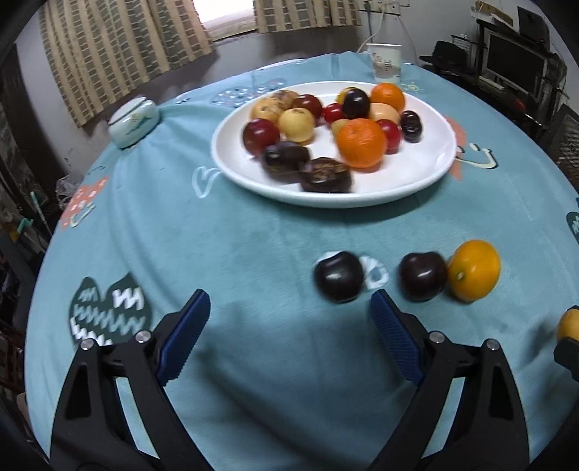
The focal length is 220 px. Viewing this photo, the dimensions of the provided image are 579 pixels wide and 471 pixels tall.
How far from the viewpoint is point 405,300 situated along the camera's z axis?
11.9 cm

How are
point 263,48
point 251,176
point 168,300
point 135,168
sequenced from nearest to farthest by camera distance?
point 168,300
point 251,176
point 135,168
point 263,48

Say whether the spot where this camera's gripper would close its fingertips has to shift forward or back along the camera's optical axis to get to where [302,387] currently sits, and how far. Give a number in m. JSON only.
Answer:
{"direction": "back", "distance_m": 0.030}

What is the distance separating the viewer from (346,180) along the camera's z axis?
0.151 m

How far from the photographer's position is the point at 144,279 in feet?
0.510

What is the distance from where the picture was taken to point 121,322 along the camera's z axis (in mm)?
137

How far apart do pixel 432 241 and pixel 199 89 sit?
2.028 feet

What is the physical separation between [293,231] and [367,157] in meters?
0.085

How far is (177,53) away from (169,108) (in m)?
0.525

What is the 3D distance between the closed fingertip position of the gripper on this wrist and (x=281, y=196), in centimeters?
5.9

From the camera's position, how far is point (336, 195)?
133mm

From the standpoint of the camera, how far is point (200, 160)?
25.2 cm

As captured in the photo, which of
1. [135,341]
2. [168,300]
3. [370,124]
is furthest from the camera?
[370,124]

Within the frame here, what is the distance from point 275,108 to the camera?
0.224 meters

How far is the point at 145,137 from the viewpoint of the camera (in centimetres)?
39.0

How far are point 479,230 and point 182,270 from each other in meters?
0.241

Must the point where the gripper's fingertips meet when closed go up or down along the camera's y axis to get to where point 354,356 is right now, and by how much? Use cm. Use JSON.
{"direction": "down", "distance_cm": 3.6}

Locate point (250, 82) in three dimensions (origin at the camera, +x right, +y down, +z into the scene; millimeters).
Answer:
(-88, -335, 422)

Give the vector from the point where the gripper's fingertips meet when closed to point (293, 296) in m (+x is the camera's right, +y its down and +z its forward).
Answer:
(0.003, 0.007, 0.005)

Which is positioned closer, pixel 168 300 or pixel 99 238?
pixel 168 300

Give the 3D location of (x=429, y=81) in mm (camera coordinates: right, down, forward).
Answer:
(281, -298, 306)

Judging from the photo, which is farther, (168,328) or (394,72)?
(394,72)

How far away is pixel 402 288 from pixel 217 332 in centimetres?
11.8

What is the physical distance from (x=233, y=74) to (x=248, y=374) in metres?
1.153

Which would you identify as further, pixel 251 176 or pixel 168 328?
pixel 251 176

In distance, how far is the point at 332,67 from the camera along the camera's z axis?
16.86 inches

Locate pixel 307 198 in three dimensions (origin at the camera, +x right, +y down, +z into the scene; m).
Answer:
(0.012, -0.019, 0.139)
